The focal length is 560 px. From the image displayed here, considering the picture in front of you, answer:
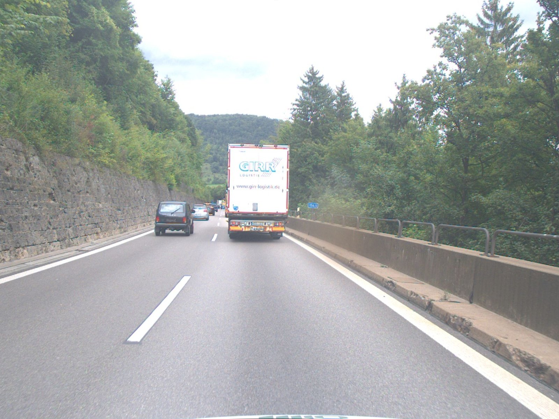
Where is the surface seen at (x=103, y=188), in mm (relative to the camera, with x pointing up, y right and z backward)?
(922, -8087, -25776)

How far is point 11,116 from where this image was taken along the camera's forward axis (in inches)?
660

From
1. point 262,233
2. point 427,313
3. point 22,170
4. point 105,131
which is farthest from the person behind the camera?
point 105,131

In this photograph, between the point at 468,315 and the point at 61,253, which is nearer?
the point at 468,315

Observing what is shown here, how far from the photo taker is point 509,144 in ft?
66.5

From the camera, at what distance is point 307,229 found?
29.9m

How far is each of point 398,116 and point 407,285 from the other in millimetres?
34832

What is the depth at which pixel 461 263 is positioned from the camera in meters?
9.34

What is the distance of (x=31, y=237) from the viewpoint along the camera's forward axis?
15535 mm

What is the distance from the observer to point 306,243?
23364mm

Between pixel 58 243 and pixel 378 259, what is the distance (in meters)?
10.0

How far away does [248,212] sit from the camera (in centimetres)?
2282

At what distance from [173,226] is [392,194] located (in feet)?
40.0

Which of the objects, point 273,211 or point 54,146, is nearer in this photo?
point 54,146

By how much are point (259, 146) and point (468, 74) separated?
8.91 metres

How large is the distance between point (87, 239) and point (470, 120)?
15.2 m

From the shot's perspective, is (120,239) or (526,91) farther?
(120,239)

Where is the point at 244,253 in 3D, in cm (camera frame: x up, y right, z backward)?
(-135, -115, -1825)

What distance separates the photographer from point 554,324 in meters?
6.44

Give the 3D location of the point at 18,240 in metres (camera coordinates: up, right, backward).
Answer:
(-0.78, -6.82, -14.69)

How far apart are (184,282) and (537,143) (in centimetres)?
1359

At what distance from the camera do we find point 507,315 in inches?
296

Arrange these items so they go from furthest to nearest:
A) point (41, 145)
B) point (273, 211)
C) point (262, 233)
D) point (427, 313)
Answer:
point (262, 233) → point (273, 211) → point (41, 145) → point (427, 313)
